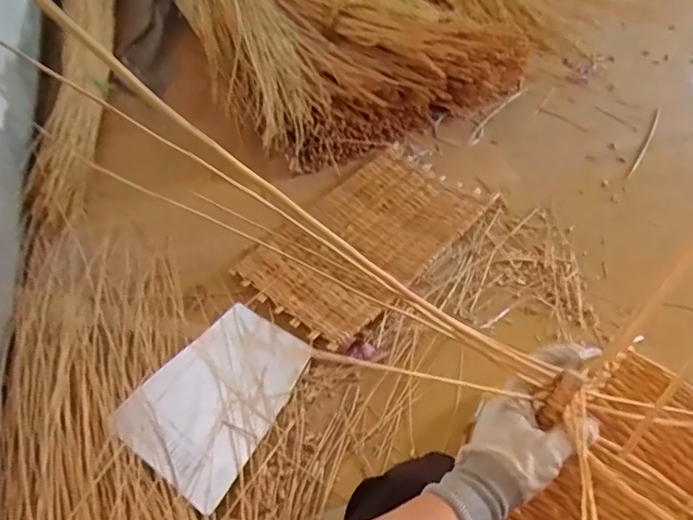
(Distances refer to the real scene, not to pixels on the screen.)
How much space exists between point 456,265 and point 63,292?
808 mm

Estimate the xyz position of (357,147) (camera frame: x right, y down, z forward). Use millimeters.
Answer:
(28, -284, 1409)

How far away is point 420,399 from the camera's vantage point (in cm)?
101.3

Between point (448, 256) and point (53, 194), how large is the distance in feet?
3.021

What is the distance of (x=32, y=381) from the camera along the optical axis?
3.281ft

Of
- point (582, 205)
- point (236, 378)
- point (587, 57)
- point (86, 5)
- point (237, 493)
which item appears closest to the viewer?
point (237, 493)

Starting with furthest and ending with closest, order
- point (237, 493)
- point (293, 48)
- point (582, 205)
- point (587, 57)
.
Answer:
point (587, 57), point (293, 48), point (582, 205), point (237, 493)

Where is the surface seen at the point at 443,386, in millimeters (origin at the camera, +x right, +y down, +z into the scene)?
(177, 232, 1019)

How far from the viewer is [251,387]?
40.27 inches

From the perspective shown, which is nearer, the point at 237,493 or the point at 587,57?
the point at 237,493

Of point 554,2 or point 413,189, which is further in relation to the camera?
point 554,2

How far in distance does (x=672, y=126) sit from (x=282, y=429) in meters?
1.219

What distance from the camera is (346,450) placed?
0.948 meters

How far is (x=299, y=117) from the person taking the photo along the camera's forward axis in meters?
1.277

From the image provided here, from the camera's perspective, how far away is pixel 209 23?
159.3 centimetres

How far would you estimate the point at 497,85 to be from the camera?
152.3 cm

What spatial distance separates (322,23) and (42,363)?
107.3cm

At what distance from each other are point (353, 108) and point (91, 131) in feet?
2.236

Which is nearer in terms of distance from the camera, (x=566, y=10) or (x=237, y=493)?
(x=237, y=493)

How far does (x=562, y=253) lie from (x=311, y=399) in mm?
617

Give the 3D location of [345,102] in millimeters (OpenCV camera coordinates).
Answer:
(-3, -380, 1343)

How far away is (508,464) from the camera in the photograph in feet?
1.415

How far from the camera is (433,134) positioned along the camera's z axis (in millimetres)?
1476
